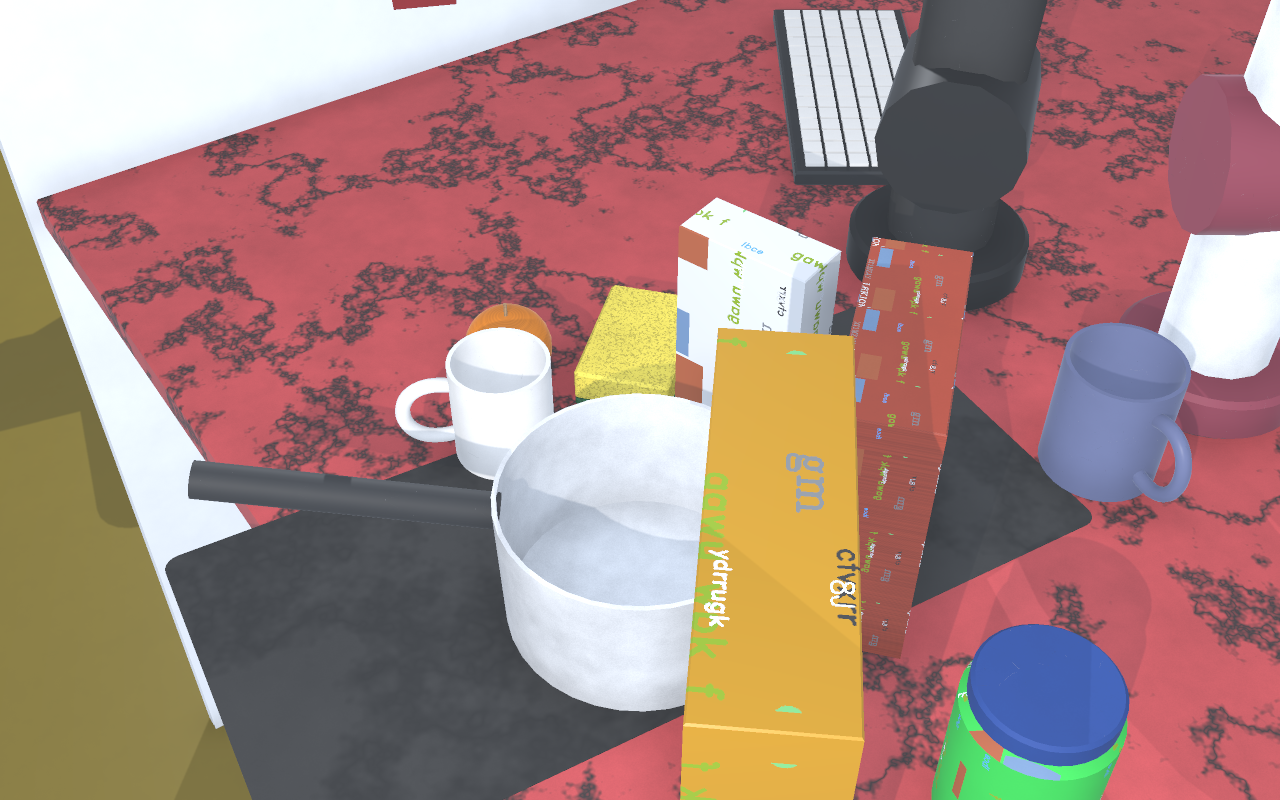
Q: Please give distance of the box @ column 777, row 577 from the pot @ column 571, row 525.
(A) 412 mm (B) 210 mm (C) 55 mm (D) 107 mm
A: (A) 412 mm
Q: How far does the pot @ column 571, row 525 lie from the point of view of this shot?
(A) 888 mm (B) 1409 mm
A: (A) 888 mm
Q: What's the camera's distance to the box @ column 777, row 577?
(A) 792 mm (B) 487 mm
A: (B) 487 mm
